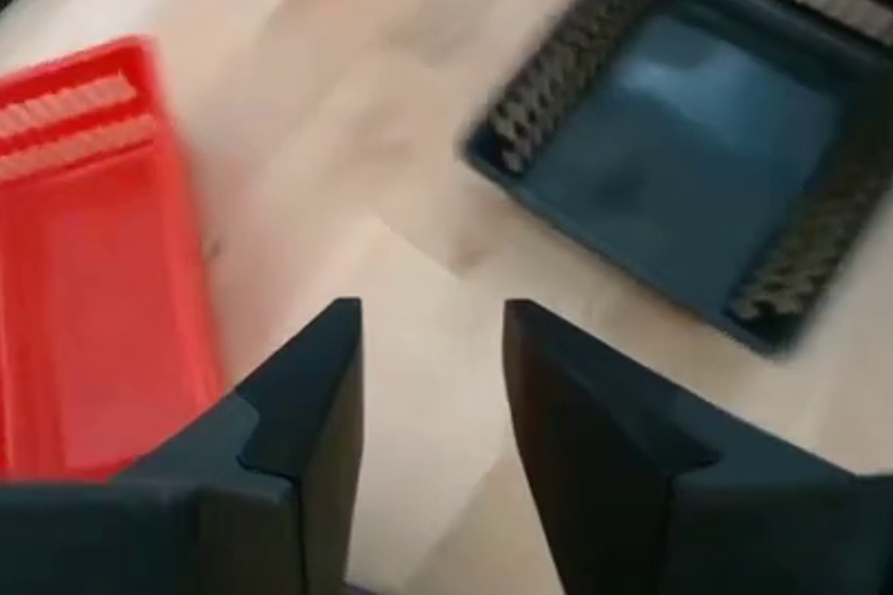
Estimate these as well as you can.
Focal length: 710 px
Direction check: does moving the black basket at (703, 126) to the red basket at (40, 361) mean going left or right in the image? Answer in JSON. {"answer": "left"}
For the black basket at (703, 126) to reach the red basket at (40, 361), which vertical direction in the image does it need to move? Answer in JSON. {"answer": "down"}
